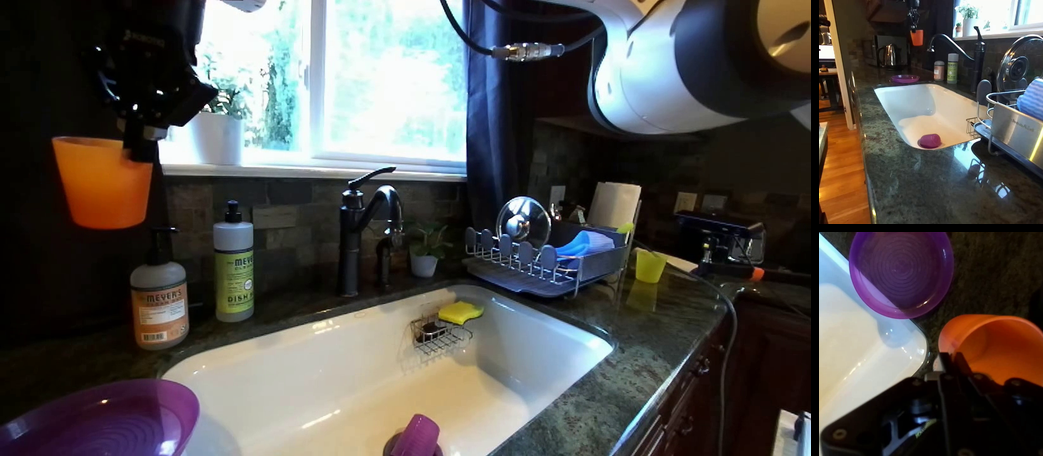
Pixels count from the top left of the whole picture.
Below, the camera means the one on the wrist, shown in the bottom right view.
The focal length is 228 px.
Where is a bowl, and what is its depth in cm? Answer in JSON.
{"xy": [902, 272], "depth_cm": 42.4}
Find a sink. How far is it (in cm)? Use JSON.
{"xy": [832, 331], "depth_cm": 65.0}
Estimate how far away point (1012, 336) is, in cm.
20.5
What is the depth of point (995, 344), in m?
0.226
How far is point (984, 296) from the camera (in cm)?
47.1
